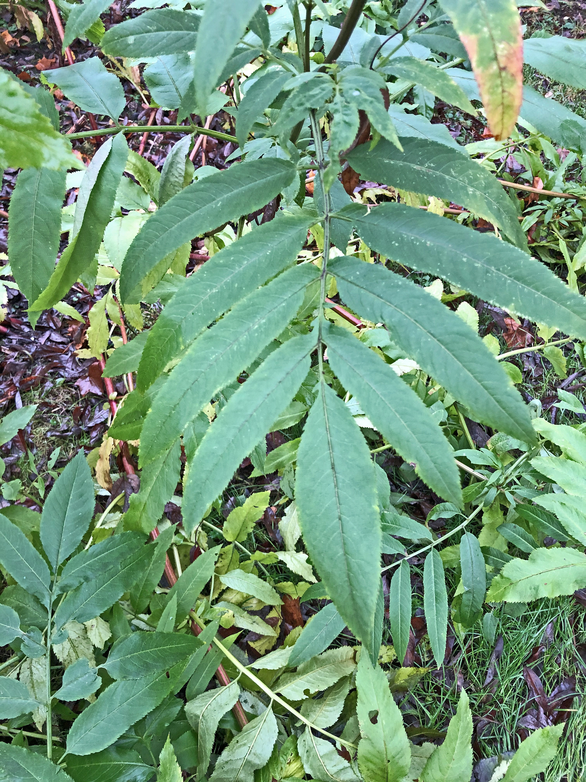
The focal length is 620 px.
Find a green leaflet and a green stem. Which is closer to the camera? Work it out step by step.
Green leaflet: at (340, 510), depth ≈ 26.3 cm
Green stem: at (154, 130), depth ≈ 41.3 cm
Compare the depths: 26.3 < 41.3
Closer to the camera: green leaflet
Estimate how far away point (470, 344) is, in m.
0.276
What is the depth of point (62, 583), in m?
0.425
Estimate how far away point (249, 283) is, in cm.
31.1
